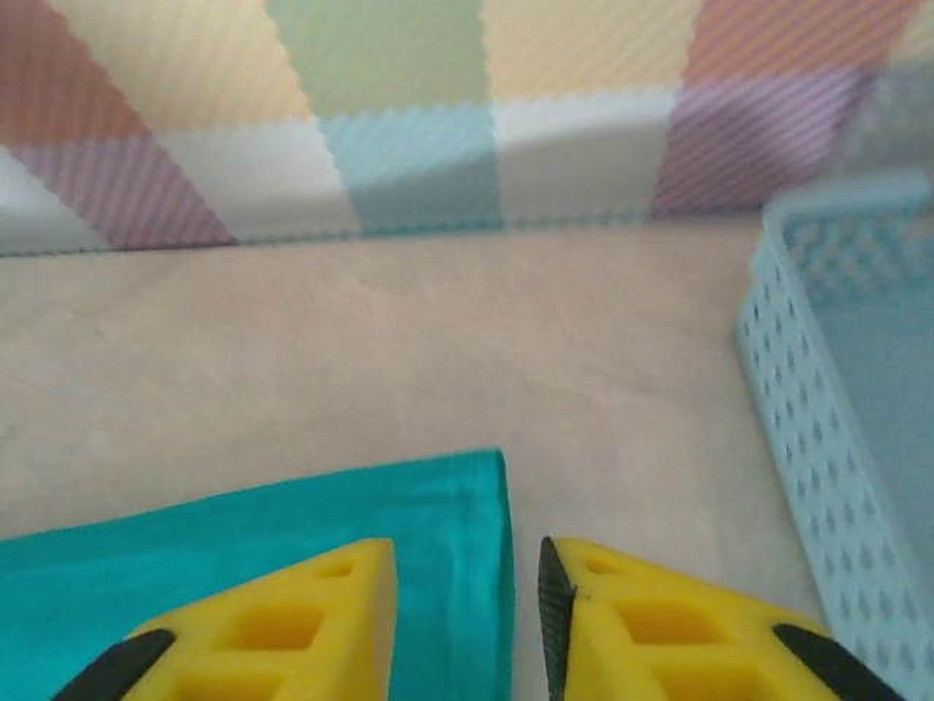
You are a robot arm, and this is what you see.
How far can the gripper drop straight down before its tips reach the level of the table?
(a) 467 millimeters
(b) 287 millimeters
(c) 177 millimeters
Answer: (c) 177 millimeters
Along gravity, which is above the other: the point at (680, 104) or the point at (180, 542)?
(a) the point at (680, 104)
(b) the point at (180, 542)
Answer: (a) the point at (680, 104)
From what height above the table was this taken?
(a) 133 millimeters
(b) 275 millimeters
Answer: (b) 275 millimeters
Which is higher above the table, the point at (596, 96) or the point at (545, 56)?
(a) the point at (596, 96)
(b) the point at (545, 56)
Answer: (b) the point at (545, 56)
